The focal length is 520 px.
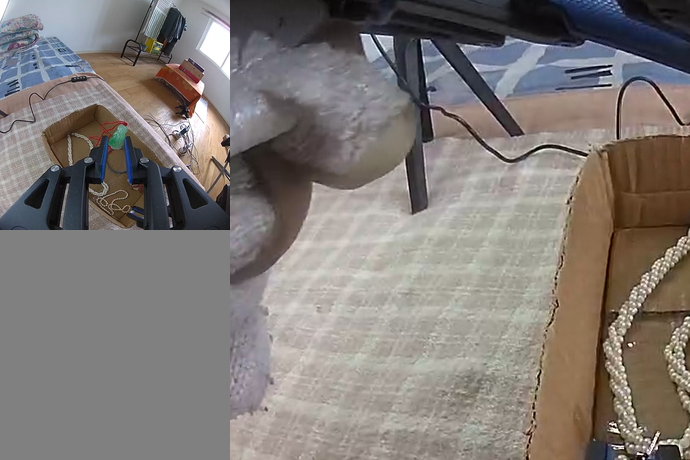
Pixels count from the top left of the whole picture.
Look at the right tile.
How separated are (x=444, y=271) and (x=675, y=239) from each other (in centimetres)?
15.3

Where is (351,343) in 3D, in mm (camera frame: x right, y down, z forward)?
(-72, 68, 325)

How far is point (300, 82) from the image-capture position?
8.5 centimetres

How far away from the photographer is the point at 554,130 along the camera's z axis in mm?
485

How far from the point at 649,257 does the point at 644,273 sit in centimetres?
1.4

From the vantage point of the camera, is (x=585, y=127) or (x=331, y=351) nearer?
(x=331, y=351)

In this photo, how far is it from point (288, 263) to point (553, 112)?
292mm

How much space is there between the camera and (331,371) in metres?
0.309

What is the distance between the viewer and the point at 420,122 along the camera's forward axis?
545 mm

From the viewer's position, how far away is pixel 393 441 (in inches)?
9.78

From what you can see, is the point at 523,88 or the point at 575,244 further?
the point at 523,88

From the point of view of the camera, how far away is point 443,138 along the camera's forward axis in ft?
1.766

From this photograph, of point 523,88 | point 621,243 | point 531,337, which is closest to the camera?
point 531,337

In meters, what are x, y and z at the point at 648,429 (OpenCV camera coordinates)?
(0.078, 0.085, 0.198)

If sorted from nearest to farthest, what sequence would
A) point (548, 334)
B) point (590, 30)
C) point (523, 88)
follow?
point (590, 30)
point (548, 334)
point (523, 88)

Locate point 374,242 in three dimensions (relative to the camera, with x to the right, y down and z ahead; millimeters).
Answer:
(-69, 8, 415)

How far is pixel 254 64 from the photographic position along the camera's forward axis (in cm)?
8.2

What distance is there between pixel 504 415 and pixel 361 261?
19.9 cm

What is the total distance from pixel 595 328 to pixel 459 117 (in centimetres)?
38.8

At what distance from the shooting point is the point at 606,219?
303 mm

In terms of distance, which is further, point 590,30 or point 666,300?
point 666,300

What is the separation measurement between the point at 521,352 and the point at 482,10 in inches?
7.26

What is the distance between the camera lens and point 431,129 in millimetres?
563
